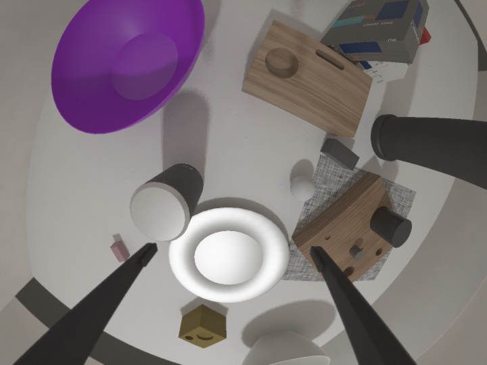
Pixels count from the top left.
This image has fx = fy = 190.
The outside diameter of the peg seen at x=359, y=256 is 0.02 metres.
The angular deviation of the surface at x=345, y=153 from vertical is 90 deg.
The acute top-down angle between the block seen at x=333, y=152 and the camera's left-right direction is 29 deg.
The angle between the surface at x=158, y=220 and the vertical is 90 deg.
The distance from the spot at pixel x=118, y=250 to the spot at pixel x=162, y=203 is 0.22 metres.
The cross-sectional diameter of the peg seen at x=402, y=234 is 0.05 metres.
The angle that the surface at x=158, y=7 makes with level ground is 57 deg.
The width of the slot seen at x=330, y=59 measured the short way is 0.01 metres.
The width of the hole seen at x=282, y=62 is 0.04 metres.
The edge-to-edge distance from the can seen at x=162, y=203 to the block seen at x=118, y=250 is 0.14 metres.
